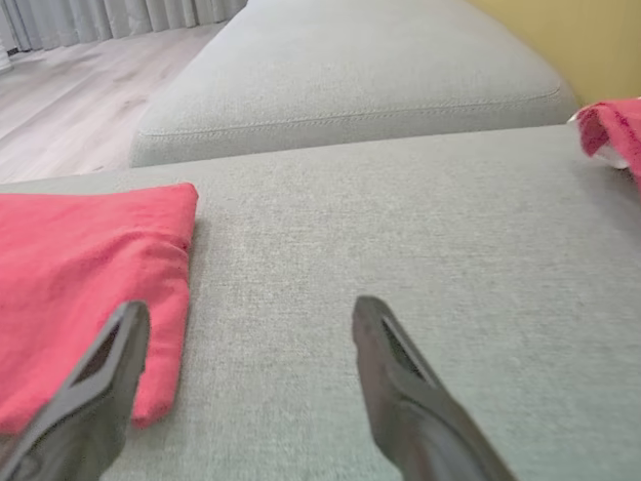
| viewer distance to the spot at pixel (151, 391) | 17 centimeters |
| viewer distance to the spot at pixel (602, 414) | 18 centimeters |
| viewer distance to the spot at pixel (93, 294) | 21 centimeters |
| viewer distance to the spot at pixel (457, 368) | 20 centimeters |
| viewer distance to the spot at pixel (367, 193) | 32 centimeters |
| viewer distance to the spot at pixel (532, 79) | 63 centimeters |
